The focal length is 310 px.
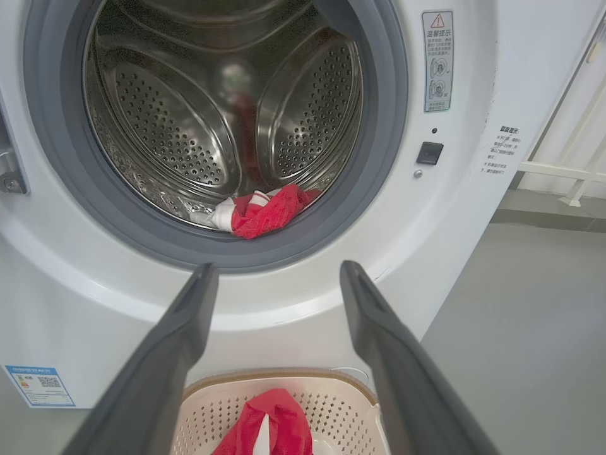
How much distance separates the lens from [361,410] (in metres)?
0.445

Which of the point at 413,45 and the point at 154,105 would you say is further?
the point at 154,105

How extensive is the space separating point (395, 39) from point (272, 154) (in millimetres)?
428

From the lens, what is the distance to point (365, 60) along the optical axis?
292 mm

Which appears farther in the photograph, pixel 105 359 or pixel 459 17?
pixel 105 359

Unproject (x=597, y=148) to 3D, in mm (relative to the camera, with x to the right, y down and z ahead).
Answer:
(1428, -385, 1556)

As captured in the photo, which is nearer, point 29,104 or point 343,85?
point 29,104

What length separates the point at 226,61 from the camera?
567 mm

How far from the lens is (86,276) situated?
333 mm

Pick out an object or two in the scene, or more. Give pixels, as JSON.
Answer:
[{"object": "grey rubber ring", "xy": [269, 254]}]

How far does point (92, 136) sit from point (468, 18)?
1.221 ft

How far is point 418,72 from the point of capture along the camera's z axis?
11.33 inches

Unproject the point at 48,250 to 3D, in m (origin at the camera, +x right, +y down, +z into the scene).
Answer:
(-0.278, 0.025, 0.309)

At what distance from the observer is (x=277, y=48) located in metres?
0.567

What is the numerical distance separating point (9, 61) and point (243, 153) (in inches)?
17.72

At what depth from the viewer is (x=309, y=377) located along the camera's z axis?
45.3cm

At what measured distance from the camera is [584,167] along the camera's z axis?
159.9 centimetres

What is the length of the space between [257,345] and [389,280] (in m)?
0.198
